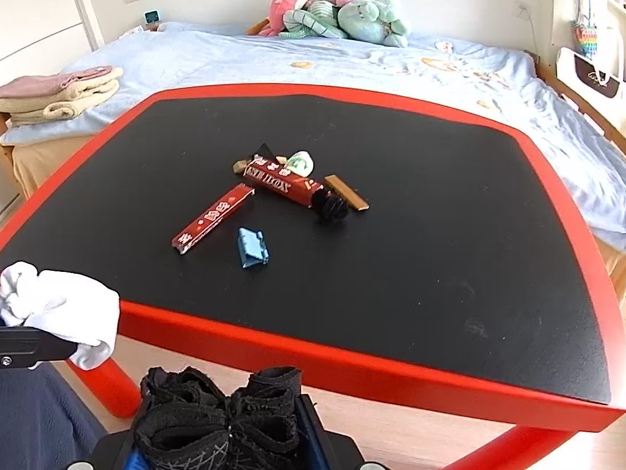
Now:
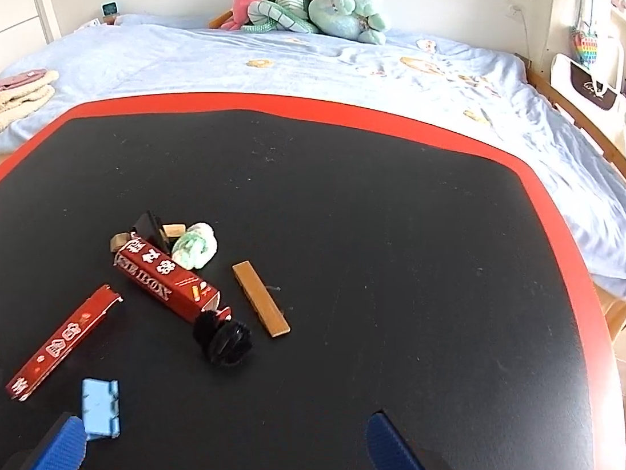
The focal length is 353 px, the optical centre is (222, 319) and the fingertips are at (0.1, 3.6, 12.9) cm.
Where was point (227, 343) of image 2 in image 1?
[335, 205]
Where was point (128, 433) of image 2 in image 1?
[273, 261]
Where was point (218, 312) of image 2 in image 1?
[326, 191]
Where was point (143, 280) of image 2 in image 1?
[269, 181]
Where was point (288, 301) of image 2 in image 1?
[364, 195]
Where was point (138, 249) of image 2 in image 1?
[263, 163]
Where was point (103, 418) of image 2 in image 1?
[256, 250]
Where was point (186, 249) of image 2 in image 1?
[294, 166]
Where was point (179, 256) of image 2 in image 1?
[290, 169]
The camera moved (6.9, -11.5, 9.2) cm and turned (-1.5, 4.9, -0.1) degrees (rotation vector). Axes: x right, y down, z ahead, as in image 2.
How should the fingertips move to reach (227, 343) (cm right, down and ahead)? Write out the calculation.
Same point in image 1: (335, 205)
Lens distortion: too large to triangulate
Depth ≈ 18.6 cm
Right of the camera = (x − centre x) × depth / focal length = (227 − 222) × 18.6 / 353 = 0.3 cm
Down from the camera = (y − centre y) × depth / focal length = (343 − 319) × 18.6 / 353 = 1.3 cm
From the fingertips = (right, down, depth) − fingertips = (0.3, 1.3, 18.6) − (0.1, 3.6, 12.9) = (0.2, -2.3, 5.7) cm
If I closed now, would that point be between the fingertips? no
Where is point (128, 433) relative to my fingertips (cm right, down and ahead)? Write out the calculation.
Same point in image 1: (273, 261)
Lens distortion: small
With the camera's turn undone = (273, 261) rotated by (1.5, -4.9, 0.1) degrees = (243, 252)
Disparity in y = 252 − 433 = -181 px
Pixels from centre = 252 − 319 = -67 px
Depth = (focal length × move down − pixels from centre × move ahead) / disparity = (353 × (-11.5) − (-67) × 9.2) / (-181) = (-4059.5 − (-616.4)) / (-181) = -3443.1 / (-181) = 19.0 cm
Right of the camera ≈ -5.4 cm
Down from the camera ≈ 6.5 cm
From the fingertips = (right, down, depth) − fingertips = (-5.4, 6.5, 19.0) − (0.1, 3.6, 12.9) = (-5.5, 2.9, 6.1) cm
If I closed now, would that point be between the fingertips? no
